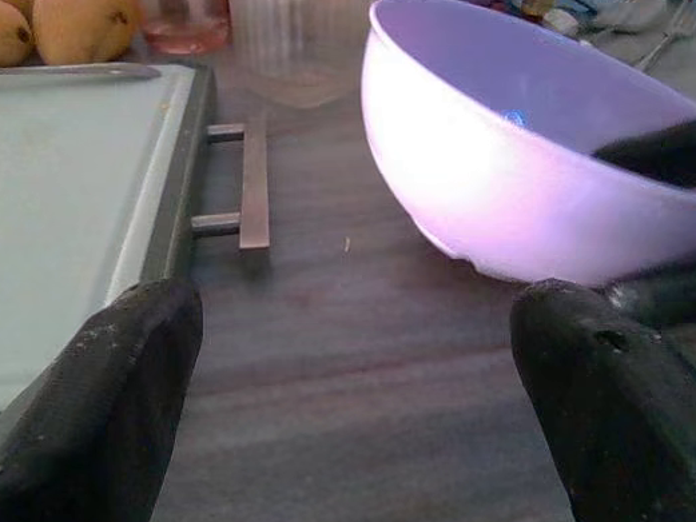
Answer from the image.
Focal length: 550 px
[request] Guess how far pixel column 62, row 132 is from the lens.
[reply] The camera is 0.26 meters from pixel column 62, row 132.
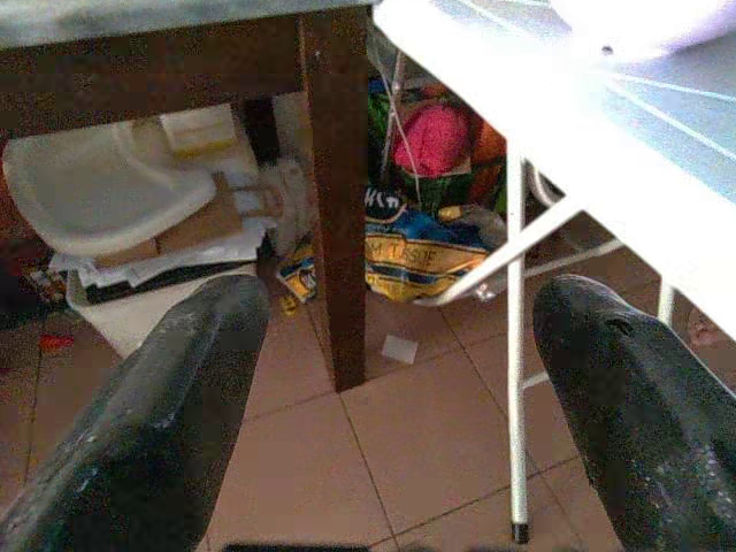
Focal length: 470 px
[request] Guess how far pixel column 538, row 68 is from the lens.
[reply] The camera is 0.26 meters from pixel column 538, row 68.
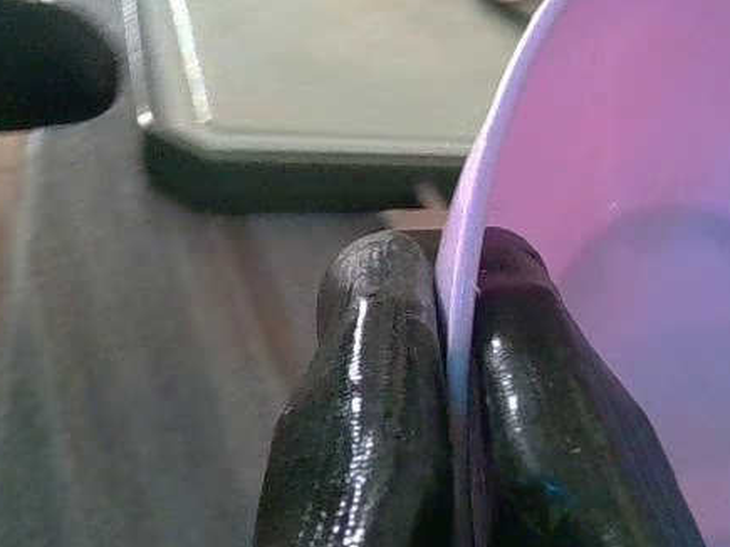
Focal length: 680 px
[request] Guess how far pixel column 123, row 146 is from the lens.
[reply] The camera is 0.24 meters from pixel column 123, row 146.
